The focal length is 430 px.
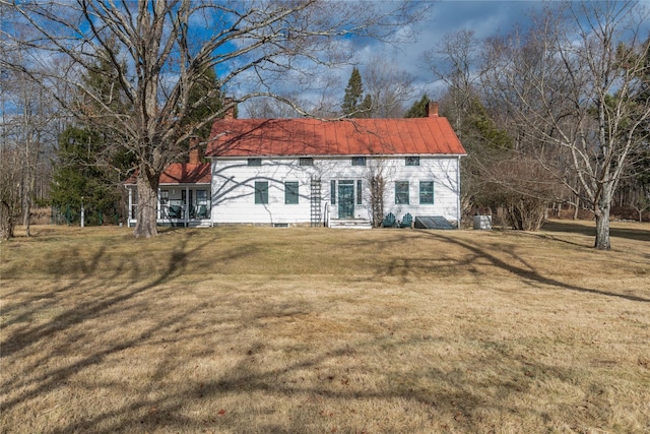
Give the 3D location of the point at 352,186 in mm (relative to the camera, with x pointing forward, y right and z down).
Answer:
(21031, 1364, -1488)

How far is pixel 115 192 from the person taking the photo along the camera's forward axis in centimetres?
2748

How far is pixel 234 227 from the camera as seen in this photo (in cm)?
2006

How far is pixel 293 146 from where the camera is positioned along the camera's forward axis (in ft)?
70.3

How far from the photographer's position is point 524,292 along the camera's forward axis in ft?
26.7

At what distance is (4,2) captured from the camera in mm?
11664

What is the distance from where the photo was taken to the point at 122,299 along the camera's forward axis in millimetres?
7344

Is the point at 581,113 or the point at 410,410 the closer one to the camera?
the point at 410,410

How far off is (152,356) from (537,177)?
18.2 metres

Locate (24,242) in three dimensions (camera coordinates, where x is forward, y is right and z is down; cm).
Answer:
(1352, -943, 80)

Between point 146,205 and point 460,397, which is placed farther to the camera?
point 146,205

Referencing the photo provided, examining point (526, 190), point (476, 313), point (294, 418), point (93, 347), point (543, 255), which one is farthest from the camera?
point (526, 190)

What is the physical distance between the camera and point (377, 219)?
68.5 ft

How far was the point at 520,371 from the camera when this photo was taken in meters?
4.06

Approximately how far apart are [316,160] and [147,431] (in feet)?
61.0

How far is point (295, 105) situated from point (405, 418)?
13488 millimetres

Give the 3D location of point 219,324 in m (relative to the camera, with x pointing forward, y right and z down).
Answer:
(5.68, -1.39, 1.42)

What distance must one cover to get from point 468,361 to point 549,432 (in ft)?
4.55

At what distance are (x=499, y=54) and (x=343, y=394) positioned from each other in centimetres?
1349

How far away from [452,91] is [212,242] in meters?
31.3

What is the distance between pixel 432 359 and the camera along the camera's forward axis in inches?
172

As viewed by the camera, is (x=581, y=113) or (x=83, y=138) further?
(x=83, y=138)

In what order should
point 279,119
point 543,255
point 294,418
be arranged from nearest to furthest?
point 294,418, point 543,255, point 279,119
